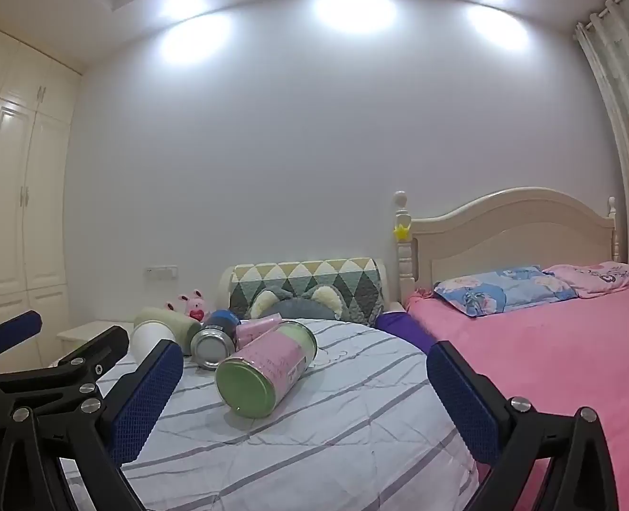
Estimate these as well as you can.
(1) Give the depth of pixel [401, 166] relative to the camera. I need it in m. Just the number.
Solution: 1.36
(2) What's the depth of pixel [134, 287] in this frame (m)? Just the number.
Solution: 1.52
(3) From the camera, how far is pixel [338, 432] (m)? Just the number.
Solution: 0.22
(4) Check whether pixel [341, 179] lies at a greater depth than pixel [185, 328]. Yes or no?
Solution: yes
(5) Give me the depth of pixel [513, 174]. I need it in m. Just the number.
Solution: 1.31
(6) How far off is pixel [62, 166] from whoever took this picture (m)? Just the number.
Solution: 1.48
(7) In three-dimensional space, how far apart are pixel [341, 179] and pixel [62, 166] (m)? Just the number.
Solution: 2.01
